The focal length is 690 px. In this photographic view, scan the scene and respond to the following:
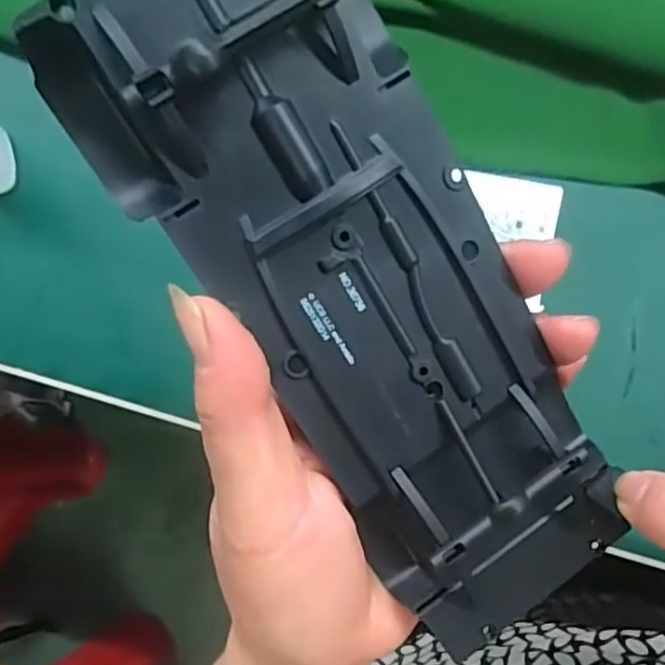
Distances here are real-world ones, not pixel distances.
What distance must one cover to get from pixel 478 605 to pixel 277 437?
3.40 inches

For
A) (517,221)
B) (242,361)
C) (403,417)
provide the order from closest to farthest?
(242,361)
(403,417)
(517,221)

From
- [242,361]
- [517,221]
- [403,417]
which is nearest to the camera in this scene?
[242,361]

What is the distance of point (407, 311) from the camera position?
17.6 cm

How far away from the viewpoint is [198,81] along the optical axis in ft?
0.50

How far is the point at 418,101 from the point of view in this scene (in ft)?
0.56

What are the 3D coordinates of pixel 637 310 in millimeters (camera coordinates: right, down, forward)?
(136, -9, 295)

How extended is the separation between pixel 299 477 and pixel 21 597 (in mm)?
1043

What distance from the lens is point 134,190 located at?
0.17m

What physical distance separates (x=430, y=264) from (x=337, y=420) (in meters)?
0.05

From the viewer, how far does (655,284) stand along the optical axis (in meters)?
0.29

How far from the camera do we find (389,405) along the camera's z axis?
178 mm

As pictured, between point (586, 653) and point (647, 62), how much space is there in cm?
27.9

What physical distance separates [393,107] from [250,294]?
0.06m

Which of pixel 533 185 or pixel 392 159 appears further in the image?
pixel 533 185

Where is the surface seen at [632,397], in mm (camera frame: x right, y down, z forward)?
(133, 29, 290)

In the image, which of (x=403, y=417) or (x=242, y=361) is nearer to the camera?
(x=242, y=361)

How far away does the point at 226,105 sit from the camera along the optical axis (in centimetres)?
16.1

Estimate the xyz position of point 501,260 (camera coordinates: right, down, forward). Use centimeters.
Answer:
(4.5, -1.8, 18.0)

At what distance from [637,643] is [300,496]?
255mm

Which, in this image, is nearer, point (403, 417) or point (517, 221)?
point (403, 417)

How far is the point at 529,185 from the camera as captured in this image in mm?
315

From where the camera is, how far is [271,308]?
0.550ft
